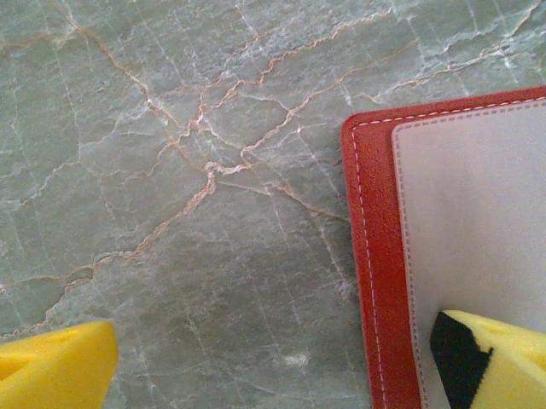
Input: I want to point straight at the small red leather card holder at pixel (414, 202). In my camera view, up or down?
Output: Up
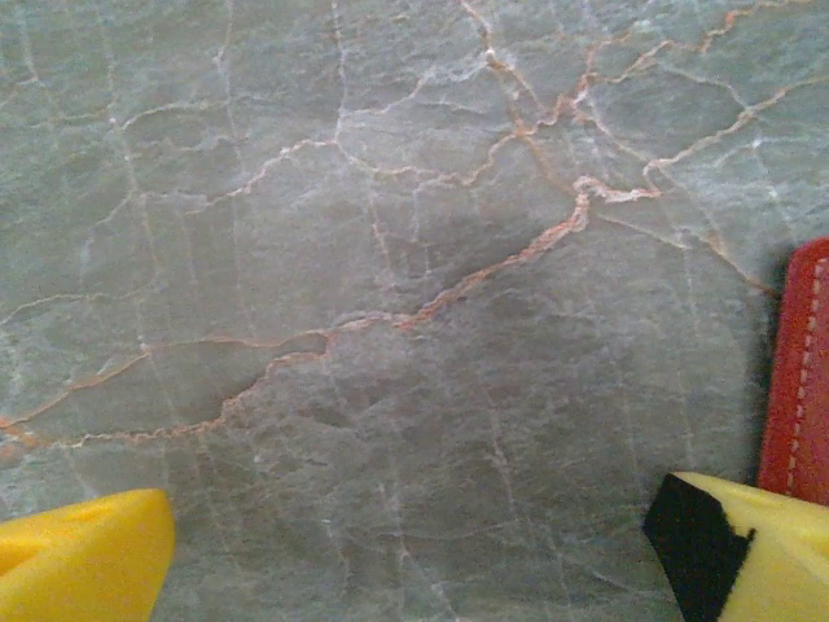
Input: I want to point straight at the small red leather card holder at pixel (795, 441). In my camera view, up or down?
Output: Up
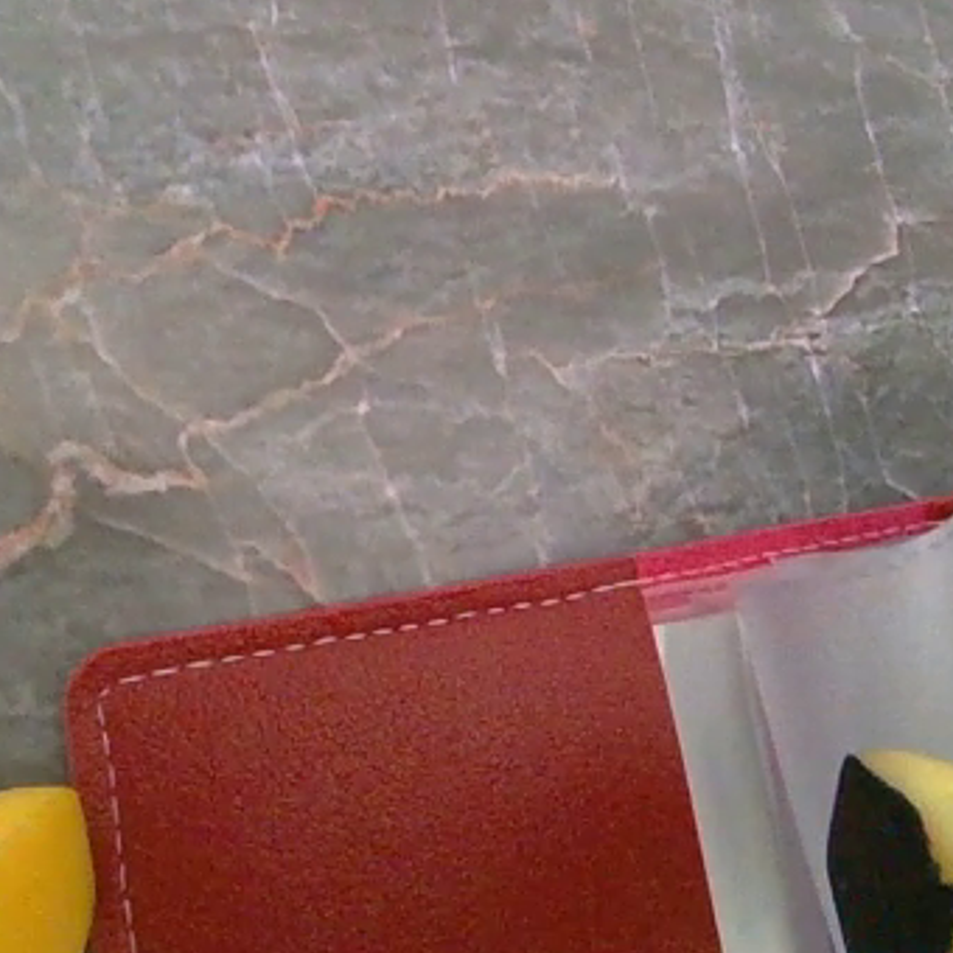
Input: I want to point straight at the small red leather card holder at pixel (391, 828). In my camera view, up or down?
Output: Down
